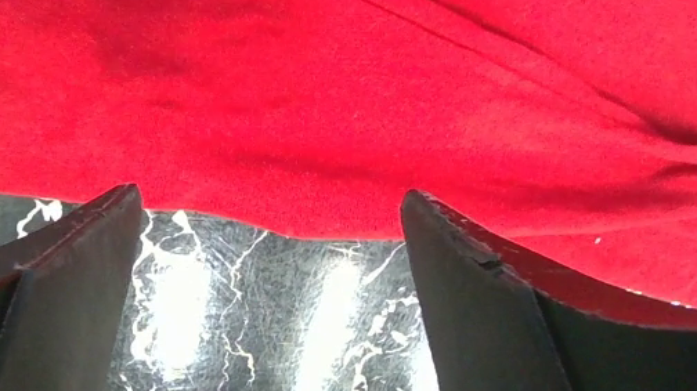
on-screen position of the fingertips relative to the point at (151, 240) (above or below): Above.
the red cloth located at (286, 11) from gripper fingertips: 74 mm.
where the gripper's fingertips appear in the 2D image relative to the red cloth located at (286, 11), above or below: Below.
